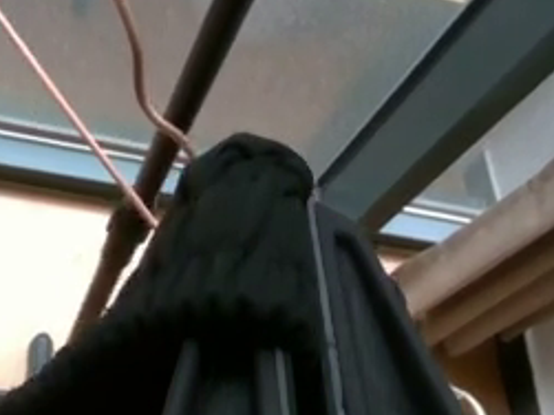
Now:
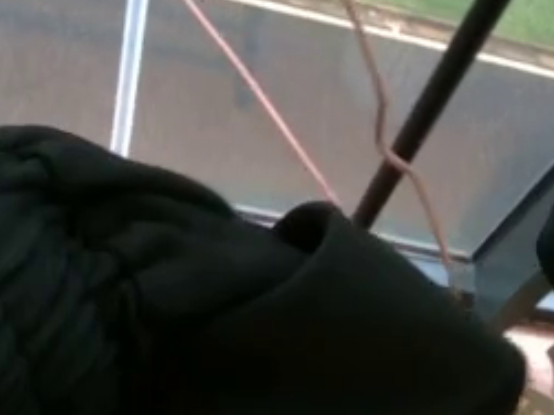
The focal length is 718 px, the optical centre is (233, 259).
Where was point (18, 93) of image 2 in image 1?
out of view
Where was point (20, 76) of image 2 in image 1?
out of view
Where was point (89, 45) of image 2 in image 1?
out of view
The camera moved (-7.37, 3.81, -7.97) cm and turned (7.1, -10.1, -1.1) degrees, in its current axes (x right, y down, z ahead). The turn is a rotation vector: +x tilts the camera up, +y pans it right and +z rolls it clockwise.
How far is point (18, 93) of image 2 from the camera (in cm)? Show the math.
Same point in image 1: out of view, so can't triangulate
Depth ≈ 132.9 cm
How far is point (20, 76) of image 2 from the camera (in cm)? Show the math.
Same point in image 1: out of view, so can't triangulate
Depth ≈ 129.2 cm
